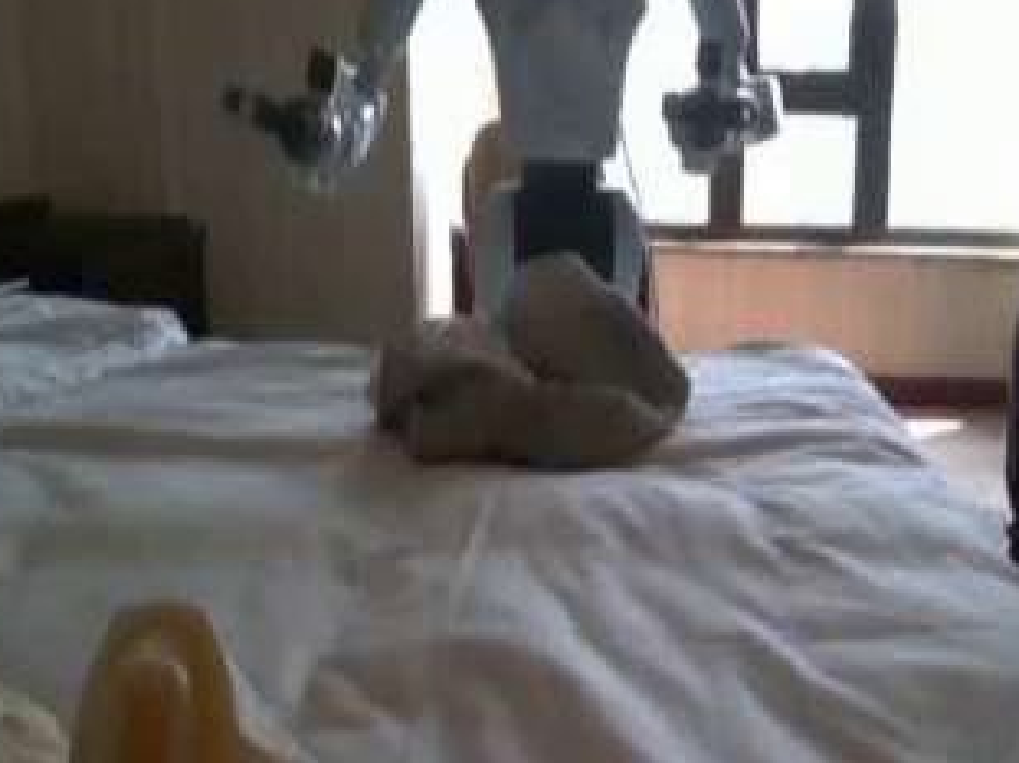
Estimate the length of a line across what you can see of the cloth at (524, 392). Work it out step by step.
Real size ≈ 28.8 cm
Edge pixels: (414, 456), (646, 322)
Apparent size = sqrt((646 - 414)^2 + (456 - 322)^2) = 268 px
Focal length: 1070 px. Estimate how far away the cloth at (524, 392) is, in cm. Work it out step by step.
Distance = focal length * real size / apparent size = 1070 * 28.8 / 268 = 115.0 cm
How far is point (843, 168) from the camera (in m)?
4.522
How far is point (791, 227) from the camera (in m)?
4.506
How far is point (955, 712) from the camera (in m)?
0.588
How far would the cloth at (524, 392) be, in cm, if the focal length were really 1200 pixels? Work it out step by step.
Distance = focal length * real size / apparent size = 1200 * 28.8 / 268 = 129.0 cm
